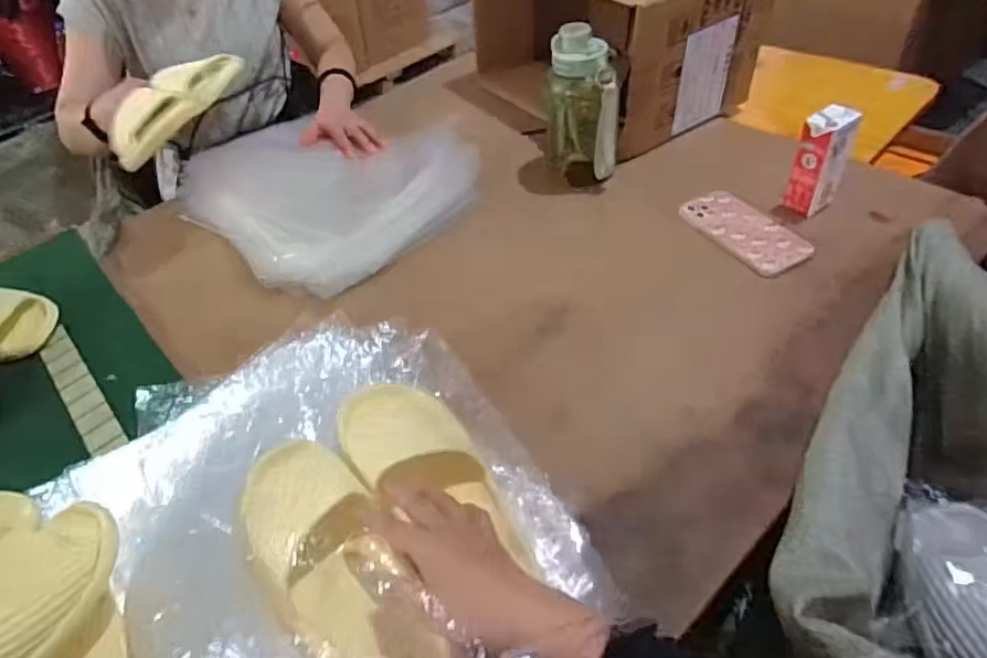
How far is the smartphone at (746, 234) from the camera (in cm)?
80.3
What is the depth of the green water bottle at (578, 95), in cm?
88.2
